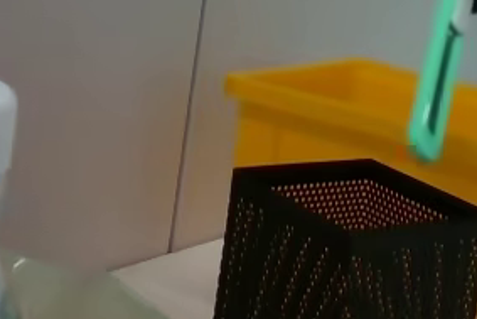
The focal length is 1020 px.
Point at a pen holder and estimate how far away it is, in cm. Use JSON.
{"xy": [353, 270], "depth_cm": 34.5}
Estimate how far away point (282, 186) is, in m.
0.411
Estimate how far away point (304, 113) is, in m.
0.502
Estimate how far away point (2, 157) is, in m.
0.165
